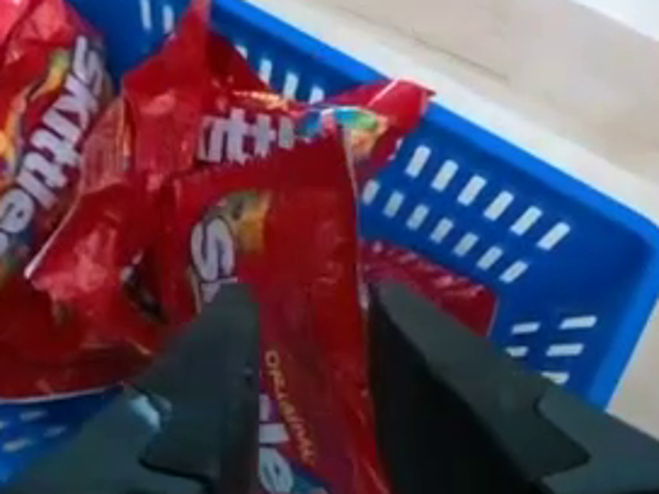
- Depth reading at the red packet at (296, 403)?
- 13.5 centimetres
- Which is nearer in depth, the point at (304, 253) or the point at (500, 487)?
- The point at (500, 487)
- Find how much deeper the point at (490, 286) is than the point at (575, 190) in this image.
- 4.7 centimetres
- Which is further into the scene, the point at (296, 400) or the point at (602, 369)?
- The point at (602, 369)
- Compute the norm of the vector from the point at (490, 286) to the red packet at (296, 403).
- 9.5 centimetres
- So how far away from us is the point at (25, 47) in this picture?
- 16.0 centimetres
